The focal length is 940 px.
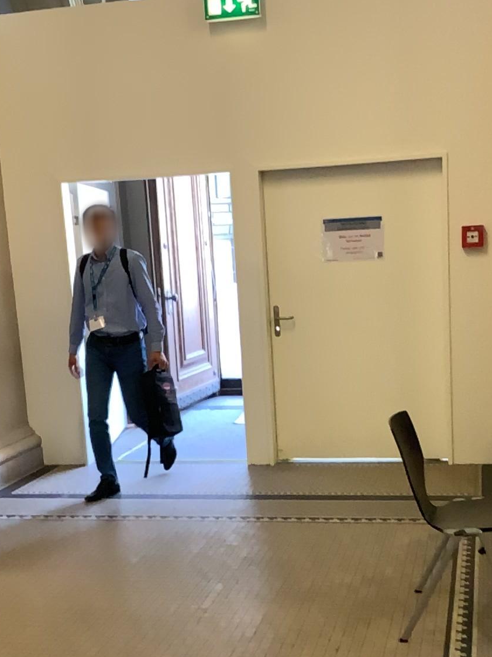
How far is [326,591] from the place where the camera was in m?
4.01

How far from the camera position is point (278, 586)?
410 cm

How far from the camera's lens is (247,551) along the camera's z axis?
4.59m

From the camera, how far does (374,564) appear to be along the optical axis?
430cm

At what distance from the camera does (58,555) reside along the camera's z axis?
15.3 feet

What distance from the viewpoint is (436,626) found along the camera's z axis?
11.6 feet
